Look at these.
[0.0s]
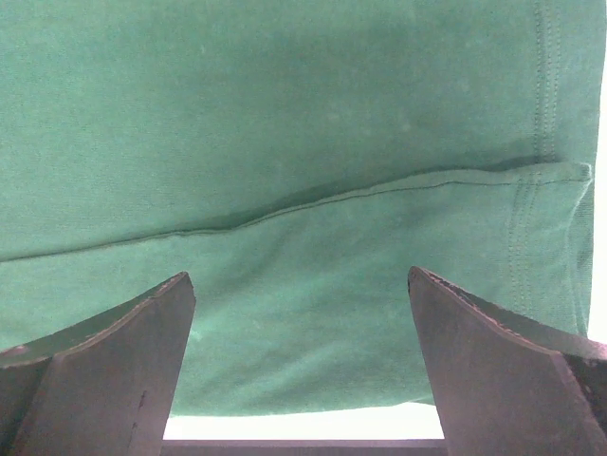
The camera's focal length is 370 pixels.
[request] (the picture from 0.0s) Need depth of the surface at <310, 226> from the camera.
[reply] about 6.9 in
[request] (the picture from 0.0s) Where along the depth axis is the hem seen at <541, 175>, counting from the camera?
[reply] about 5.6 in
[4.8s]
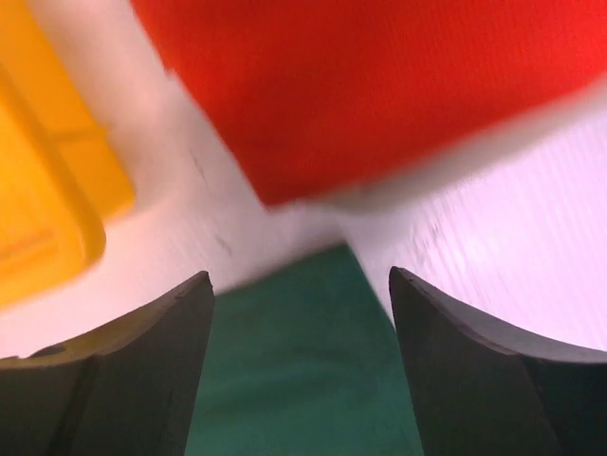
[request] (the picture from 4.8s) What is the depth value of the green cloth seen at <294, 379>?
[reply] about 8.4 in
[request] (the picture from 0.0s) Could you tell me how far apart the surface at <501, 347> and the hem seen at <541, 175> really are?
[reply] about 3.6 in
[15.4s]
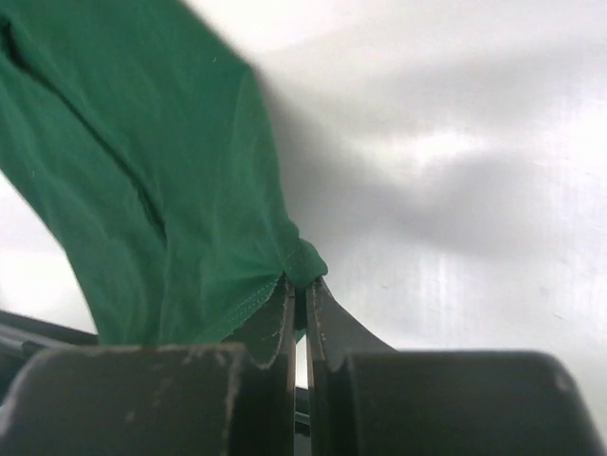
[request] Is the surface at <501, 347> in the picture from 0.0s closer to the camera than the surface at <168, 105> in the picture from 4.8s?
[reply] yes
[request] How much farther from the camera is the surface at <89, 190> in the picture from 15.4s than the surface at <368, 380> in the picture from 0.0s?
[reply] 4.2 in
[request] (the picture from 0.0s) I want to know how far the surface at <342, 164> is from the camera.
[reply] about 6.6 in
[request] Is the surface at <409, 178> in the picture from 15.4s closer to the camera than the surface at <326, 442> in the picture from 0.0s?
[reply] yes
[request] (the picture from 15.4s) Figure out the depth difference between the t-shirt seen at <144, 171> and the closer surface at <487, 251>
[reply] about 3.8 in
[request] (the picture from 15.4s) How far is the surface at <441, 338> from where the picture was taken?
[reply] about 7.9 in
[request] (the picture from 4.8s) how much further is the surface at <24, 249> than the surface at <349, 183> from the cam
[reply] about 1.4 in
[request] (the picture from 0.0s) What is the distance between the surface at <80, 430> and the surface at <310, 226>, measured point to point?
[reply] about 4.8 in
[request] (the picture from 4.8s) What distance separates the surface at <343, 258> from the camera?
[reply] about 7.4 in
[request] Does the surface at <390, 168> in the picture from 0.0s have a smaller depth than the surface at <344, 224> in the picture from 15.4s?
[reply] yes
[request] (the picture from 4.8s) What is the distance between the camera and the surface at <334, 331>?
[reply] about 7.9 in
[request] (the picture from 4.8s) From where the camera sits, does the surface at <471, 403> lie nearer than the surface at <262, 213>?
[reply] yes
